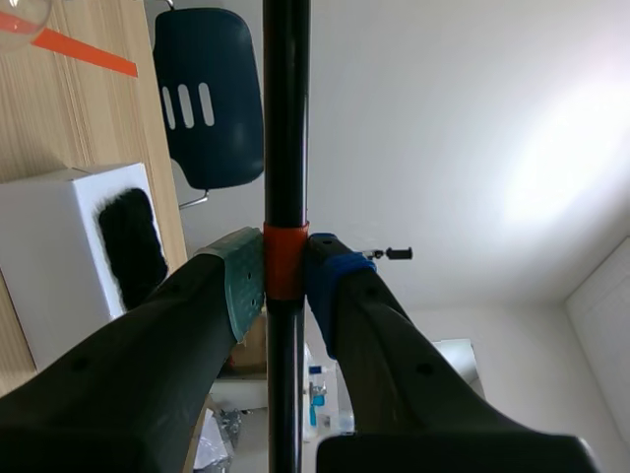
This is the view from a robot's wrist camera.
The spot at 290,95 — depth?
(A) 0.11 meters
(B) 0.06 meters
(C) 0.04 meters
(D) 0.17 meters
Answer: (A)
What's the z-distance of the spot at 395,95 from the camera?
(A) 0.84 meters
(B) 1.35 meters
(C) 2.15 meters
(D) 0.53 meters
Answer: (B)
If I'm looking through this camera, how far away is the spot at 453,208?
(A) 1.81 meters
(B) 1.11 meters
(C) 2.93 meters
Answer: (A)
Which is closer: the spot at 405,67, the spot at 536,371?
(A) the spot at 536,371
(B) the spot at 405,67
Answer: (B)
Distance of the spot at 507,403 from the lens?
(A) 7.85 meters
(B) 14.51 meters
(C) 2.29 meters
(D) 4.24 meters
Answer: (C)
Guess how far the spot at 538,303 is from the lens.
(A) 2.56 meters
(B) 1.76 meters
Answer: (A)
